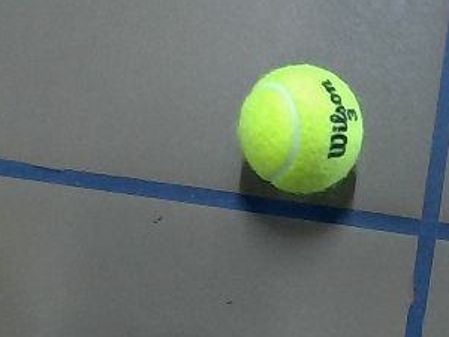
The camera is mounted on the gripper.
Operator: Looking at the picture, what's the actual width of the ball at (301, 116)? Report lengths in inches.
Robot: 2.6 in, roughly.
